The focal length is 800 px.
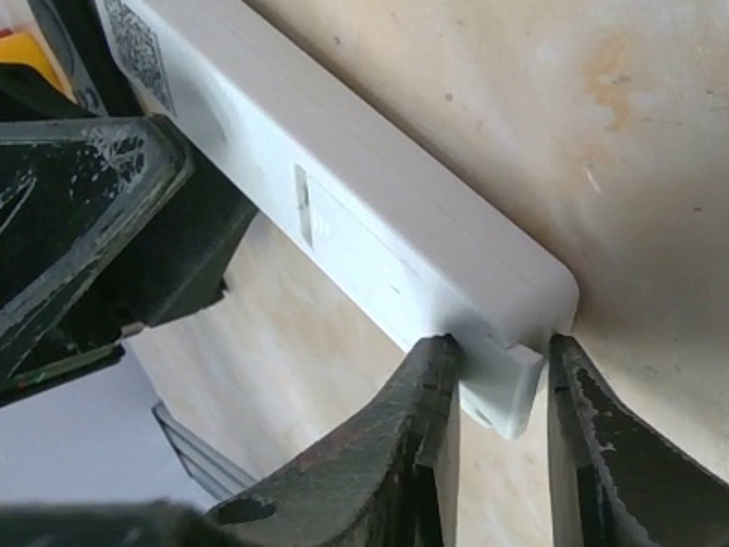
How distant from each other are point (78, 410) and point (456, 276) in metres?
0.640

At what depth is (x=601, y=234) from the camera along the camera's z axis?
0.422ft

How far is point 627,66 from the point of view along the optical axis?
10.6 centimetres

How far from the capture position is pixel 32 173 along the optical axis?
190 mm

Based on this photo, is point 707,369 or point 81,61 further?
point 81,61

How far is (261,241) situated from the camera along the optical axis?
0.279m

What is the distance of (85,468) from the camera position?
72.1cm

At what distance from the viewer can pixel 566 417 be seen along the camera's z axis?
0.337 ft

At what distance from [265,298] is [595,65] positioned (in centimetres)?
21.1

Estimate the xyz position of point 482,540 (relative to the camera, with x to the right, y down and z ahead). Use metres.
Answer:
(0.037, 0.083, 0.248)

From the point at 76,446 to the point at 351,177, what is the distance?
62.9 cm

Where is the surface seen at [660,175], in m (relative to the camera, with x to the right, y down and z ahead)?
(0.043, -0.014, 0.111)

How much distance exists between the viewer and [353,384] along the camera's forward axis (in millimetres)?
274

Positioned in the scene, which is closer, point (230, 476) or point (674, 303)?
point (674, 303)

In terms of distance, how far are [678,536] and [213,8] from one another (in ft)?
0.525

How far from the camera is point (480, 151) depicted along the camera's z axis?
14.6 centimetres

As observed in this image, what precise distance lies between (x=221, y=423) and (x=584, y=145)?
422mm

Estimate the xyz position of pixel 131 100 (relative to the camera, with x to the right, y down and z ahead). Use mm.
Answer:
(-84, -64, 312)

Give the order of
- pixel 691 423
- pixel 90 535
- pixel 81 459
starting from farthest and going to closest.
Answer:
pixel 81 459 > pixel 691 423 > pixel 90 535

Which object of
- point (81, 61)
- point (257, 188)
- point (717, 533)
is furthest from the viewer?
point (81, 61)

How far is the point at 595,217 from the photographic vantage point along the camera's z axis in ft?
0.420

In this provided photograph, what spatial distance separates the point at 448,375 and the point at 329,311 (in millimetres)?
137
